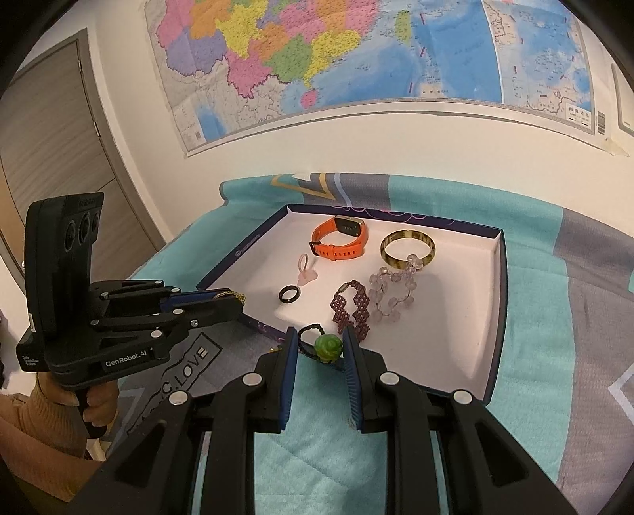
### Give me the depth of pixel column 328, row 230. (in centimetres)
31.4 centimetres.

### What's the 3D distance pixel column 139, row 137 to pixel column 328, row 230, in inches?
42.1 inches.

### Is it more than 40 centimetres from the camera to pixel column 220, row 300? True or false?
False.

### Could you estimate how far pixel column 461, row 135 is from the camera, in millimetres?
226 millimetres.

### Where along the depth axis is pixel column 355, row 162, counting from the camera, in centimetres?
34.7 centimetres.

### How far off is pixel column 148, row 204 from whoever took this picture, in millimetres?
1101 millimetres.

